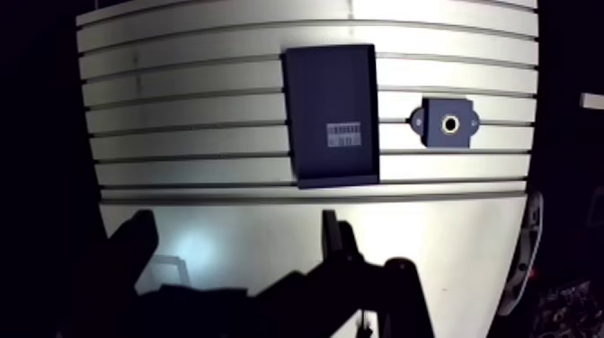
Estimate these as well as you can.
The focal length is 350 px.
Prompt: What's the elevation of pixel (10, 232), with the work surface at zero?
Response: It's 6.9 inches up.

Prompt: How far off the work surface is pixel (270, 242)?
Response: It's 0.0 inches up.

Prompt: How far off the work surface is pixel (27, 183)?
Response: It's 4.4 inches up.

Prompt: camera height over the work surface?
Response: The camera is at 20.3 inches.

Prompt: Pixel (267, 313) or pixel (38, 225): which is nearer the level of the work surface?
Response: It's pixel (38, 225).

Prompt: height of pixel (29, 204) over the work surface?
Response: Its height is 4.8 inches.

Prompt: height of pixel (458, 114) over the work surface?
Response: Its height is 0.9 inches.

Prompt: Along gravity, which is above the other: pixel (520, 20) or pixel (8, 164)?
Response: It's pixel (8, 164).

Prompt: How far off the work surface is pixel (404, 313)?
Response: Its height is 17.2 inches.

